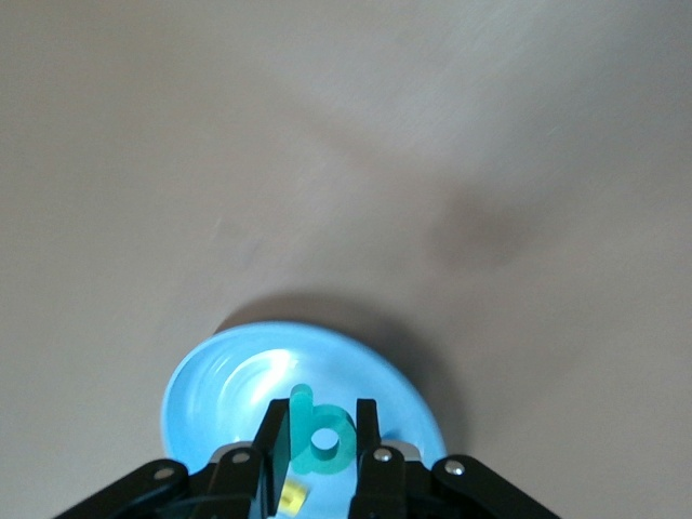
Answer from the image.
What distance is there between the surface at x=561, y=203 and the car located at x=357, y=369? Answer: Not found.
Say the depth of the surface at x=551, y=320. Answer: About 0.233 m.
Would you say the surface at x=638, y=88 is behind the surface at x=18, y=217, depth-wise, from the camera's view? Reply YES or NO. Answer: NO.
